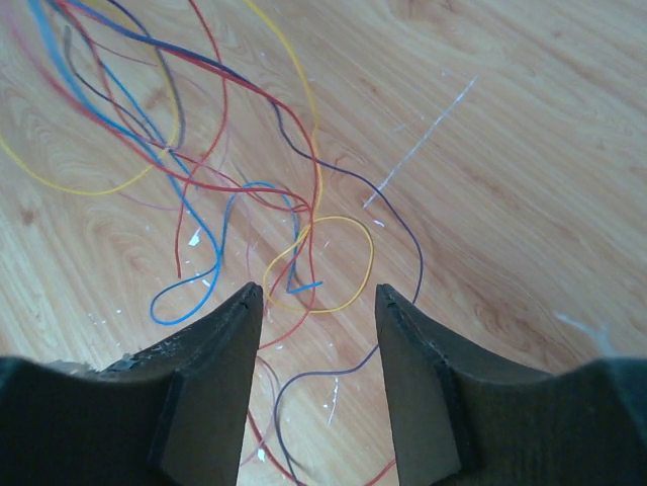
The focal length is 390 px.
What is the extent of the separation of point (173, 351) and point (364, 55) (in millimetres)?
376

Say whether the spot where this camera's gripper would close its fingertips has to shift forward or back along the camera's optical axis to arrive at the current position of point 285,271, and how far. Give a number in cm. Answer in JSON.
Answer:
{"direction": "forward", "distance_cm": 17.4}

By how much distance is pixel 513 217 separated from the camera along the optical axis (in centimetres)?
31.4

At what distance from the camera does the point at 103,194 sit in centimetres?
37.2

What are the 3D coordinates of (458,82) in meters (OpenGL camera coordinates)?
(0.128, 0.147, -0.363)

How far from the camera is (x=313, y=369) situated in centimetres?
29.5

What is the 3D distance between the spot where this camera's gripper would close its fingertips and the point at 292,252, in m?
0.180

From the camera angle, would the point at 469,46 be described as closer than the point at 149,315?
No

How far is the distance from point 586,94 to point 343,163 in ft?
0.732

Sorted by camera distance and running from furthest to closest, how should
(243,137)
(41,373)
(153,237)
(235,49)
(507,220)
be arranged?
(235,49)
(243,137)
(153,237)
(507,220)
(41,373)

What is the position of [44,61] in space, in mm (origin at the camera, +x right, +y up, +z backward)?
(-314, 204, -443)

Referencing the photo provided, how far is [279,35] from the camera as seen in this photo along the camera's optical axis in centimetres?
41.1

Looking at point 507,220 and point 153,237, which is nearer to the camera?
point 507,220

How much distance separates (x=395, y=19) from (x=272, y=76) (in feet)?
0.456

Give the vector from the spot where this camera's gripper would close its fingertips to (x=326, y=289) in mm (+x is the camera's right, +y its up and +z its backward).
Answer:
(11, -19, -165)

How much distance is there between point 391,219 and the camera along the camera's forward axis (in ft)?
1.073

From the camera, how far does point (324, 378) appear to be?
0.292m

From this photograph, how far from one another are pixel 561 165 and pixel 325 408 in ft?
0.894

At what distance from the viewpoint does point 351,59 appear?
0.388 m

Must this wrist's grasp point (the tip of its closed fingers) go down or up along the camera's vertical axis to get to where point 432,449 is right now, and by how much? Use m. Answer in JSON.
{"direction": "down", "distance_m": 0.022}

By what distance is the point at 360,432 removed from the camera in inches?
10.89

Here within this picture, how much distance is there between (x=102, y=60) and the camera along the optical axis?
1.417 ft

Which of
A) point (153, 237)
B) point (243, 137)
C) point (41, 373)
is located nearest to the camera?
point (41, 373)

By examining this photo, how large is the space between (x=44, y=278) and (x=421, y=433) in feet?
1.238

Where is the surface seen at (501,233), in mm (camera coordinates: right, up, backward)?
(144, 6, -311)

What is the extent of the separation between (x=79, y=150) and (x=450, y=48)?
1.253 feet

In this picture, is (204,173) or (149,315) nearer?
(149,315)
